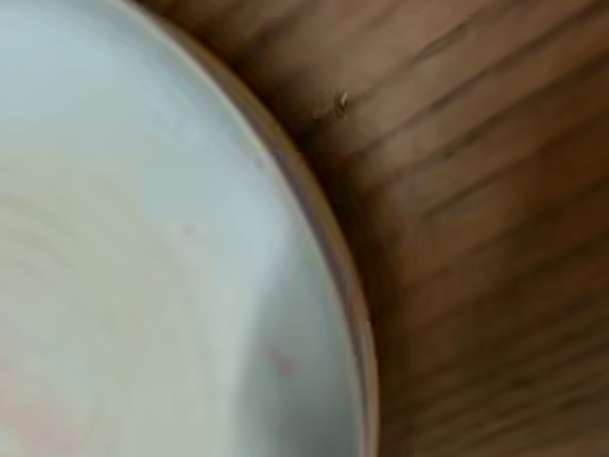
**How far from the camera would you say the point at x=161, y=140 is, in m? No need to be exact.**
The depth is 0.14 meters.

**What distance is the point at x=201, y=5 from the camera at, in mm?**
155 millimeters from the camera.

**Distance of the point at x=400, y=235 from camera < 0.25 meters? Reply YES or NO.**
YES

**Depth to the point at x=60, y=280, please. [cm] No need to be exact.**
It's 16 centimeters away.

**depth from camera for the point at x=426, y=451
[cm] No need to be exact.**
Roughly 16 centimeters from the viewpoint.

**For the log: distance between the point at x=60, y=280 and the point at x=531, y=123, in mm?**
It's about 112 millimeters.

